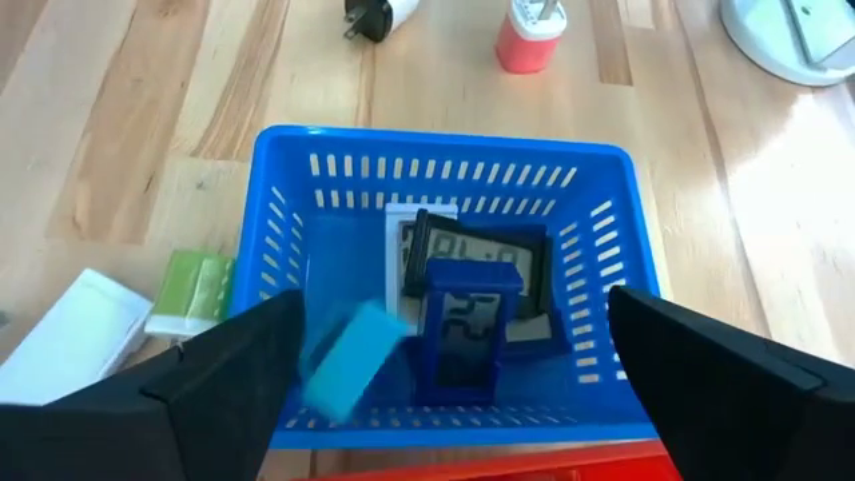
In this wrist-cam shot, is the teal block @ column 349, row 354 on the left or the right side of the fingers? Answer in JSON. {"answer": "left"}
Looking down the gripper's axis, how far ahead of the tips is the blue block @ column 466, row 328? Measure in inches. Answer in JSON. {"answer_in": 1.9}
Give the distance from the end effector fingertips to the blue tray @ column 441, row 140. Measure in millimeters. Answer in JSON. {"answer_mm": 88}
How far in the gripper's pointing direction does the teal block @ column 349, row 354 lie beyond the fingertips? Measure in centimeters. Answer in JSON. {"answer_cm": 2.9}
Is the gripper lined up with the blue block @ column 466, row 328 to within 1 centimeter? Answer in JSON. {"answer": false}
